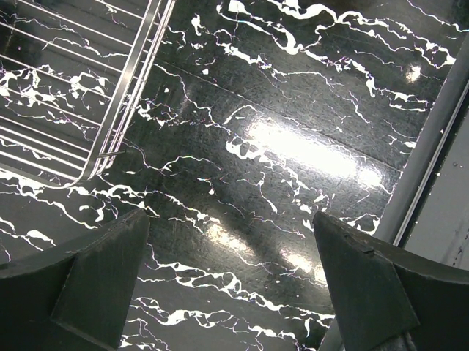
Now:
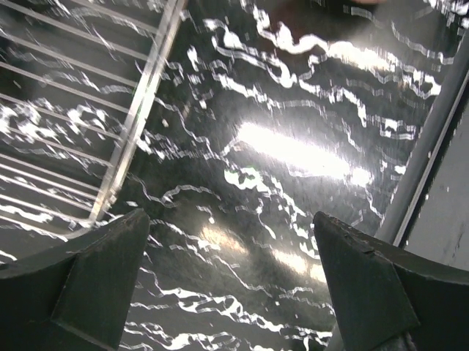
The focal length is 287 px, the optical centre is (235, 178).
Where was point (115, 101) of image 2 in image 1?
[115, 65]
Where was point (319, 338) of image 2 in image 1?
[321, 319]
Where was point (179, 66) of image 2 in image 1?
[181, 31]
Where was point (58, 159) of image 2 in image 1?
[56, 123]
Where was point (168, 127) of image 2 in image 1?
[168, 93]
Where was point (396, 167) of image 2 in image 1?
[406, 143]
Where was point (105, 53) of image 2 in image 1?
[108, 19]
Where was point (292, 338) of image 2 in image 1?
[293, 319]
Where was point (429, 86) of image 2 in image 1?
[443, 56]
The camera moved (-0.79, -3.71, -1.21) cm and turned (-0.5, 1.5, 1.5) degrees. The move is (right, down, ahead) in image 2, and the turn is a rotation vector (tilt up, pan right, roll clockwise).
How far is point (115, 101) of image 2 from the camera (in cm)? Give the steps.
Same point in image 1: (115, 65)
Lens distortion: small
Corrected for the turn = (115, 65) rotated by (0.5, -1.5, -1.5) degrees = (103, 64)
Shift in y = 64 − 101 = -37 px
Pixels from centre = 64 − 178 = -114 px
Depth = (focal length × move down − pixels from centre × move ahead) ÷ shift = (287 × (-3.71) − (-114) × (-1.21)) ÷ (-37) = (-1064.77 − 137.94) ÷ (-37) = -1202.71 ÷ (-37) = 32.5 cm
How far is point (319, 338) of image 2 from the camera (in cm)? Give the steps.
Same point in image 1: (321, 319)
Lens distortion: small
Corrected for the turn = (321, 319) rotated by (0.5, -1.5, -1.5) degrees = (316, 313)
Shift in y = 313 − 338 = -25 px
Pixels from centre = 313 − 178 = 135 px
Depth = (focal length × move down − pixels from centre × move ahead) ÷ shift = (287 × (-3.71) − 135 × (-1.21)) ÷ (-25) = (-1064.77 − (-163.35)) ÷ (-25) = -901.42 ÷ (-25) = 36.1 cm
